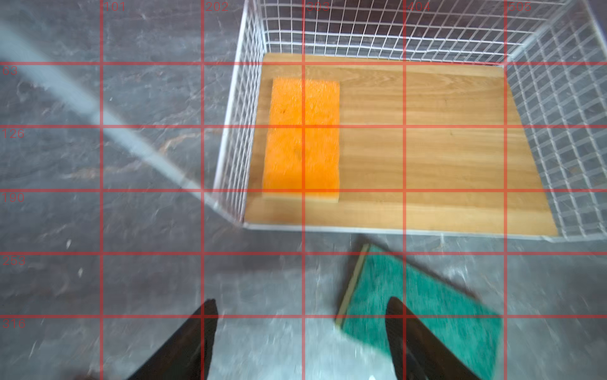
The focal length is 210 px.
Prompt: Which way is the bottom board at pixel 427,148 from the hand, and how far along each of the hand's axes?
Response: 5.3 inches right, 0.9 inches up and 6.0 inches forward

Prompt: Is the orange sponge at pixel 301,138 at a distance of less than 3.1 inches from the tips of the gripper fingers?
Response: No

